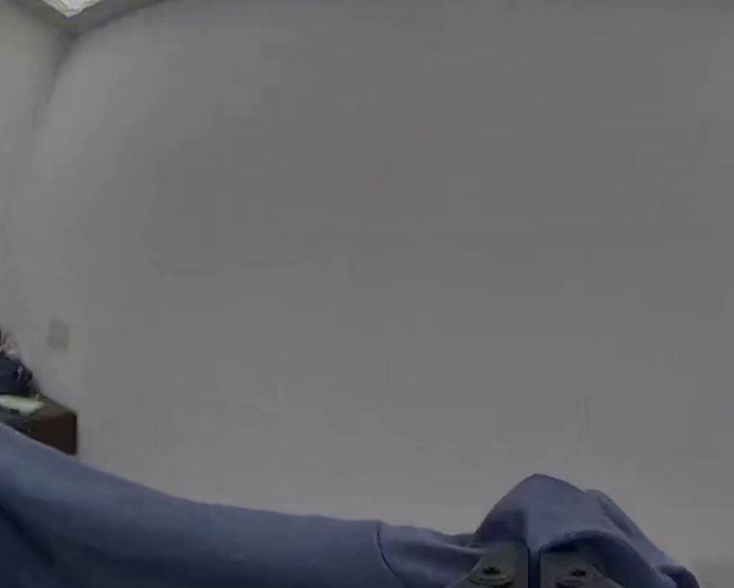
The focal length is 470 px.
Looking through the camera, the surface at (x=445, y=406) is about 39 inches away.
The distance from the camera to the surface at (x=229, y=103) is 55 inches.
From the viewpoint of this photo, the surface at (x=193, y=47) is 61 inches away.
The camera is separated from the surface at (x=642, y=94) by 36 inches.
